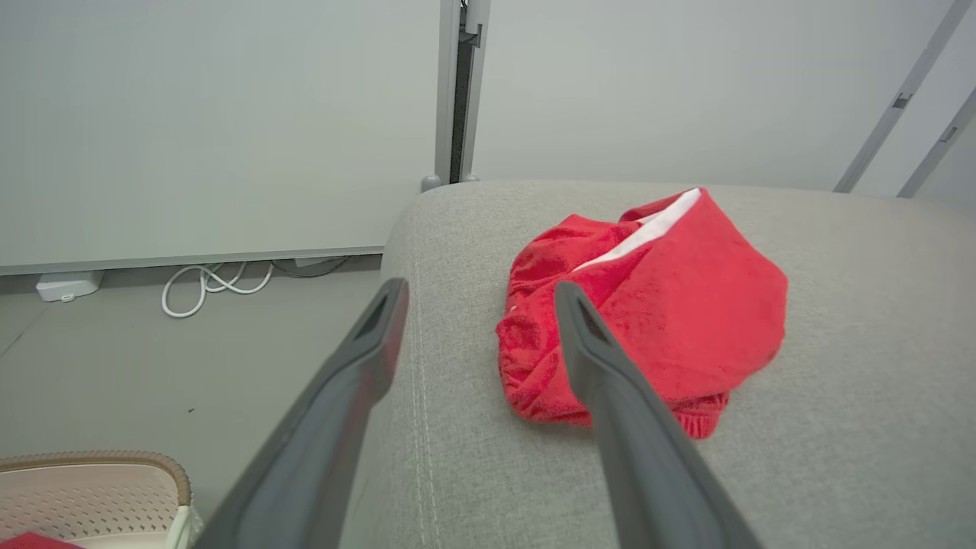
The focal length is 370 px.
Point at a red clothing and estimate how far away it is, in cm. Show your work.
Location: (682, 287)
Opposite edges: (508, 293), (783, 322)
Size in the image = √((783 − 508)² + (322 − 293)²) = 277 px
Real size ≈ 15.0 cm
Distance from the camera = focal length × real size ÷ size in the image = 370 × 15.0 ÷ 277 = 20.0 cm
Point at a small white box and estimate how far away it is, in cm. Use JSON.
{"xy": [82, 279], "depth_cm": 69.5}
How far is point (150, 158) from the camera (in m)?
0.59
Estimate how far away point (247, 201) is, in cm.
67.4
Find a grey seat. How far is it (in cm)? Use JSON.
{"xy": [839, 452], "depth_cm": 19.6}
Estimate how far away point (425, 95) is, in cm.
63.8
